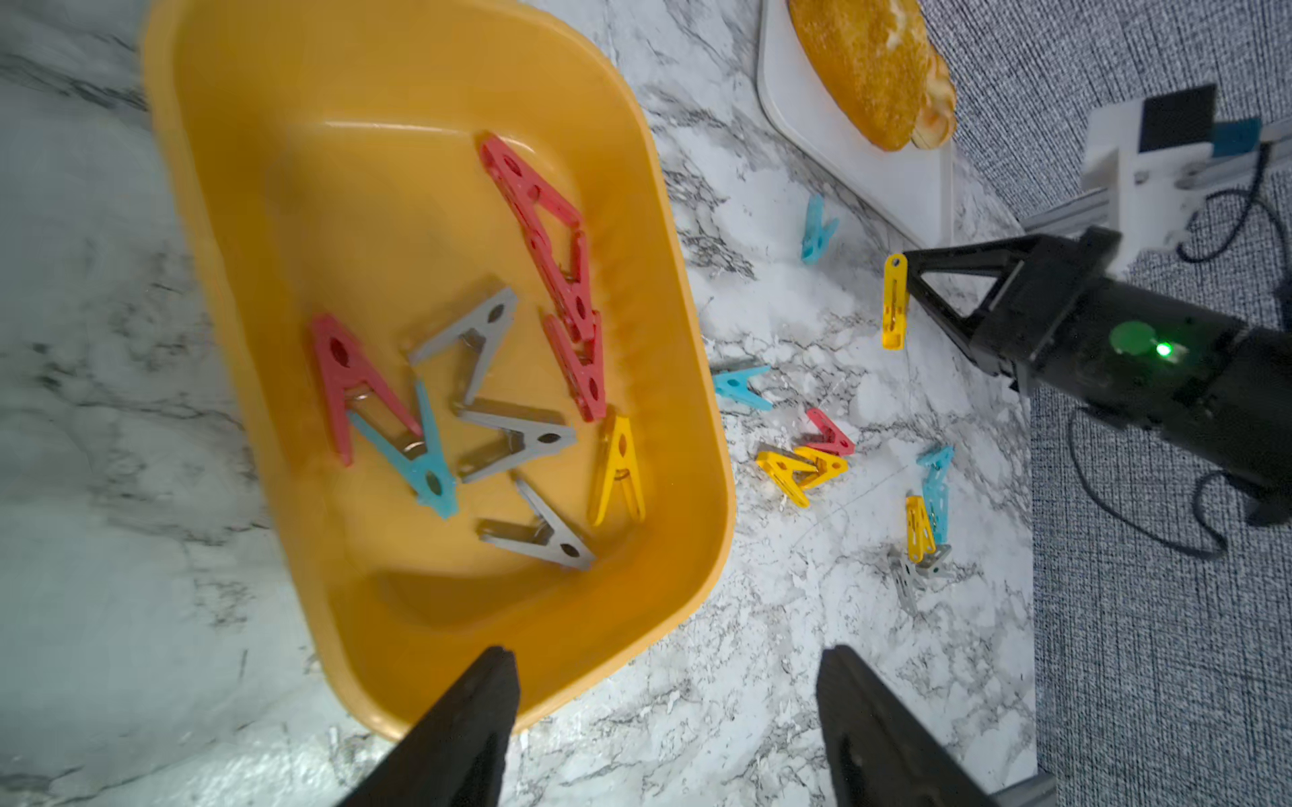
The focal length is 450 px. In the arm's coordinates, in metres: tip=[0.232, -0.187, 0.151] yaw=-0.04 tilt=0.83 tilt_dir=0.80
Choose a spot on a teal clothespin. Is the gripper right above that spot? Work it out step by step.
Teal clothespin: at (424, 469)
Spot straight below the gripper: (479, 559)
Gap right in the image ≈ -0.026 m
Gap up in the image ≈ 0.038 m
Image right, in the arm's axes = (cos(yaw), sin(yaw)) = (cos(-0.04), sin(-0.04)) = (0.999, -0.040)
Image up, in the arm's axes = (-sin(yaw), cos(yaw)) = (0.040, 0.999)
Move = gap right × image right + gap up × image up = -0.026 × (0.999, -0.040) + 0.038 × (0.040, 0.999) = (-0.024, 0.039) m
Goal = tip + move = (0.232, -0.187) + (-0.024, 0.039) = (0.208, -0.148) m
Distance to move = √((-0.024)² + 0.039²) = 0.046 m
Lined up (within 0.02 m)? 0.046 ≥ 0.02, so no
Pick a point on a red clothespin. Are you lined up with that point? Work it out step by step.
Red clothespin: at (527, 191)
Spot straight below the gripper: (479, 559)
Gap right in the image ≈ 0.014 m
Gap up in the image ≈ 0.167 m
Image right, in the arm's axes = (cos(yaw), sin(yaw)) = (cos(-0.04), sin(-0.04)) = (0.999, -0.040)
Image up, in the arm's axes = (-sin(yaw), cos(yaw)) = (0.040, 0.999)
Move = gap right × image right + gap up × image up = 0.014 × (0.999, -0.040) + 0.167 × (0.040, 0.999) = (0.021, 0.166) m
Goal = tip + move = (0.232, -0.187) + (0.021, 0.166) = (0.253, -0.021) m
Distance to move = √(0.021² + 0.166²) = 0.167 m
Lined up (within 0.02 m)? 0.167 ≥ 0.02, so no
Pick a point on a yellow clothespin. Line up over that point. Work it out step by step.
Yellow clothespin: at (895, 267)
Spot straight below the gripper: (479, 559)
Gap right in the image ≈ 0.232 m
Gap up in the image ≈ 0.159 m
Image right, in the arm's axes = (cos(yaw), sin(yaw)) = (cos(-0.04), sin(-0.04)) = (0.999, -0.040)
Image up, in the arm's axes = (-sin(yaw), cos(yaw)) = (0.040, 0.999)
Move = gap right × image right + gap up × image up = 0.232 × (0.999, -0.040) + 0.159 × (0.040, 0.999) = (0.238, 0.150) m
Goal = tip + move = (0.232, -0.187) + (0.238, 0.150) = (0.470, -0.037) m
Distance to move = √(0.238² + 0.150²) = 0.281 m
Already lined up (within 0.02 m)? 0.281 ≥ 0.02, so no
